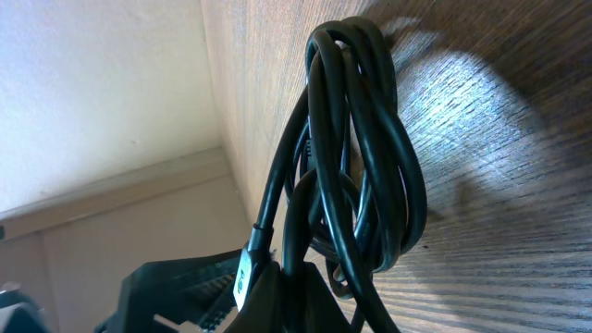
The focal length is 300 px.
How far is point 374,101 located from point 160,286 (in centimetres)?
15.1

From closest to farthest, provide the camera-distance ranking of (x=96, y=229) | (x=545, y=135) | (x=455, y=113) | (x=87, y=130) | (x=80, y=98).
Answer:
(x=545, y=135)
(x=455, y=113)
(x=80, y=98)
(x=87, y=130)
(x=96, y=229)

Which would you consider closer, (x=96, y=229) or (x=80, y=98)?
(x=80, y=98)

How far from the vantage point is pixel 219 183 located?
1.03m

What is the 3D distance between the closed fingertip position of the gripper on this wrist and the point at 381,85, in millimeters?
69

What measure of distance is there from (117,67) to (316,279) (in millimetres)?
669

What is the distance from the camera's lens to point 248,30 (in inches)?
12.45

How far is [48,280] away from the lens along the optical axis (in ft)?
2.83

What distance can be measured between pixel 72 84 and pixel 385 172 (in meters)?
0.71

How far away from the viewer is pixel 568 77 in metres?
0.07

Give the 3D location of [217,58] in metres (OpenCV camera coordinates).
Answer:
(-0.140, -0.199, 0.557)

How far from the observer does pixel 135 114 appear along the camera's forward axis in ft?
2.45

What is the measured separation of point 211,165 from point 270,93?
785mm

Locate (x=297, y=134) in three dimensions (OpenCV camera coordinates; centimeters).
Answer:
(0.1, -1.0, 9.9)

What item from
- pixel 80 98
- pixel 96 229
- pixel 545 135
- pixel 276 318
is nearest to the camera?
pixel 276 318

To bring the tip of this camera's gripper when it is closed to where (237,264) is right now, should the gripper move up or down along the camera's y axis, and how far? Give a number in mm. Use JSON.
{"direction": "down", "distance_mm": 22}

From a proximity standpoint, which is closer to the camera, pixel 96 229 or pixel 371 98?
pixel 371 98

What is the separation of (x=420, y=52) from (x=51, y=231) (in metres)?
1.15

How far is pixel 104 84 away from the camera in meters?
0.62

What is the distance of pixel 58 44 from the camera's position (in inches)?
19.91

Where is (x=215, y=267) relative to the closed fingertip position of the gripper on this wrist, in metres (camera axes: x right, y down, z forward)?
(-0.044, 0.024, 0.077)

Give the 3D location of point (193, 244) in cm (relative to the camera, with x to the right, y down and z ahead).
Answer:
(-31.4, 25.0, 94.9)

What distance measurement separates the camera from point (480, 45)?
0.09 meters

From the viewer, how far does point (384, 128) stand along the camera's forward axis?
0.09 meters

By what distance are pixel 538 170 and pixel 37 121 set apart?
33.08 inches

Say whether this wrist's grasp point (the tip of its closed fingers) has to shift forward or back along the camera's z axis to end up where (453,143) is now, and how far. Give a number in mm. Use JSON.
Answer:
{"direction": "forward", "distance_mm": 19}

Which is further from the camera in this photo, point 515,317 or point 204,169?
point 204,169
